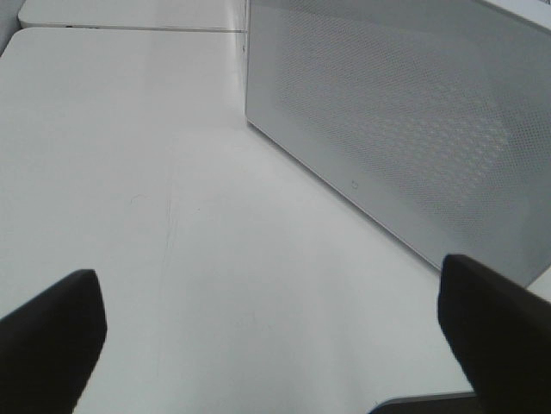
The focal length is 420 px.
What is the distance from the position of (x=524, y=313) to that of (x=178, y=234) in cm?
39.0

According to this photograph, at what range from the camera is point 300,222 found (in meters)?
0.468

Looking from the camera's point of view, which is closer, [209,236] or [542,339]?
[542,339]

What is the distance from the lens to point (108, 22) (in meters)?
0.701

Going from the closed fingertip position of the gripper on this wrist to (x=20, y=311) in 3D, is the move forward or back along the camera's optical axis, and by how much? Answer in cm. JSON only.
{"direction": "back", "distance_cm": 2.7}

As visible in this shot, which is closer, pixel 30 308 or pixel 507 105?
pixel 30 308

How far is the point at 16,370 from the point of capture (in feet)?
0.271

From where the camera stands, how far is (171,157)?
51.7cm

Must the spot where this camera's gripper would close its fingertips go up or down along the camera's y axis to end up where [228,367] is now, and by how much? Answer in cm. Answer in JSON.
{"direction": "down", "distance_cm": 12.0}

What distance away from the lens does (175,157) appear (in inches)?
20.36

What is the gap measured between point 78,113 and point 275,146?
25.9 cm

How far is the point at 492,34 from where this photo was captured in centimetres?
27.3

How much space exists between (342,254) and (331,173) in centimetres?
9.4

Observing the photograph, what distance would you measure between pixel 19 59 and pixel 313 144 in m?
0.458

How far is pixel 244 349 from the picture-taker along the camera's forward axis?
1.224 feet

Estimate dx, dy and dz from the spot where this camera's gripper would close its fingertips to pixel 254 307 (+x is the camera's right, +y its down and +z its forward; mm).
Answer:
(-18, 80, 279)

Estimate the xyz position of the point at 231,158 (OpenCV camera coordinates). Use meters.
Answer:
(-0.053, -0.037, 0.523)

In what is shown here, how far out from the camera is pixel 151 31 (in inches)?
27.33

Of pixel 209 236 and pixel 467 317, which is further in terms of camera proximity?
pixel 209 236

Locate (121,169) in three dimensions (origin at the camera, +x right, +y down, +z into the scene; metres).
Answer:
(-0.177, -0.022, 0.498)

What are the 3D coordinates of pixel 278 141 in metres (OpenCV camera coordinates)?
(0.006, -0.058, 0.527)

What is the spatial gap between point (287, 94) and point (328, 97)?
0.197ft

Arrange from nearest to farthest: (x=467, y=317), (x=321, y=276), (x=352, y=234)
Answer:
(x=467, y=317) → (x=321, y=276) → (x=352, y=234)

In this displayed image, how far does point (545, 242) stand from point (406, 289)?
14.1cm

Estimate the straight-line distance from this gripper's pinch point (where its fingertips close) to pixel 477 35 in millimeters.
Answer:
246

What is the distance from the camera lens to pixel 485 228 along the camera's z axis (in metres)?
0.355

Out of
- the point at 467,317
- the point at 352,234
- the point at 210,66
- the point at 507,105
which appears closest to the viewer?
the point at 467,317
